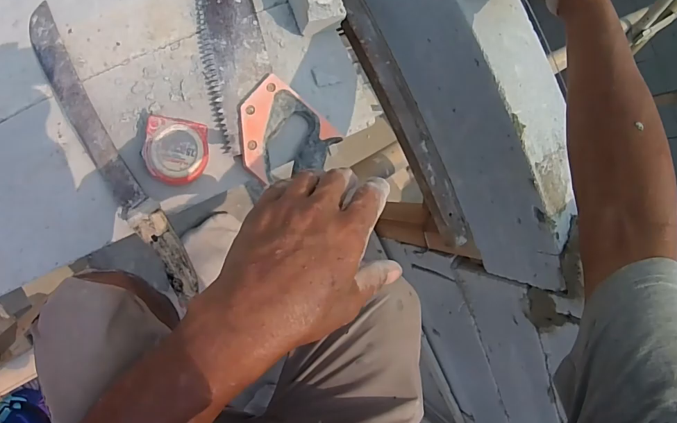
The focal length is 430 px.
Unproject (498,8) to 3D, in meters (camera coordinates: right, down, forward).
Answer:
(0.192, -0.235, 0.440)

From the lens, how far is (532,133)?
459 millimetres

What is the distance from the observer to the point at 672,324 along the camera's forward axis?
0.19 m

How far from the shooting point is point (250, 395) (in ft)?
2.27

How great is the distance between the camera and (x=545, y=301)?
559 mm

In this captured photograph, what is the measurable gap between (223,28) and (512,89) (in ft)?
1.15

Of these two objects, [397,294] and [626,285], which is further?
[397,294]

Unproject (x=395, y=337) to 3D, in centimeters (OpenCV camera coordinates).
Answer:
(7.5, 16.6, 54.1)

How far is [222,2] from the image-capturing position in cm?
47.4

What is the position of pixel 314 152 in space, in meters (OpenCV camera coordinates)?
(-0.028, -0.071, 0.508)

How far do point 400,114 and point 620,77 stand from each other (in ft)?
1.24

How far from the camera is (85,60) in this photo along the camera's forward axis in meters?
0.43

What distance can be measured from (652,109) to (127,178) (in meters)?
0.51

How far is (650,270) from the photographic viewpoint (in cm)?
21.6

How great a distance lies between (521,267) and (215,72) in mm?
485

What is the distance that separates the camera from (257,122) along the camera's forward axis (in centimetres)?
48.3

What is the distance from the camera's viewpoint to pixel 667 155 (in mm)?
243

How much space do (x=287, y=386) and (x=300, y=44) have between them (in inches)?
17.27

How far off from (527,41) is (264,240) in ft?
1.34
